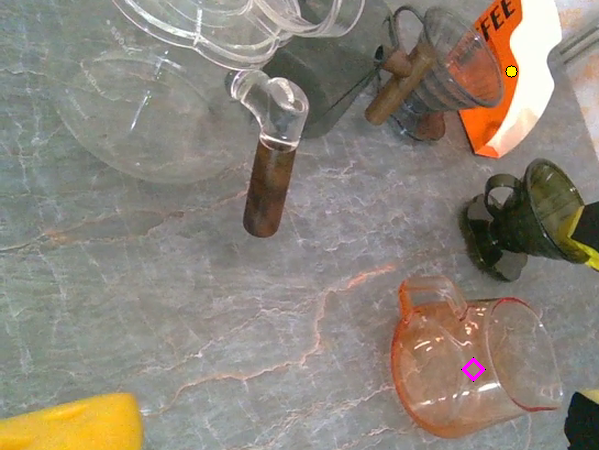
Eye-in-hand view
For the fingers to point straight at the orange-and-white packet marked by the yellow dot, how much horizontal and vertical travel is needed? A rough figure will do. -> 16 cm to the right, then 5 cm up
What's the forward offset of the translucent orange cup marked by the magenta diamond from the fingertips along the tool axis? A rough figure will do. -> 14 cm
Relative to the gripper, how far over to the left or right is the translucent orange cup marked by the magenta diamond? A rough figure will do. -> 8 cm to the right
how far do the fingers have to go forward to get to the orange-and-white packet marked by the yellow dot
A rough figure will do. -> 41 cm
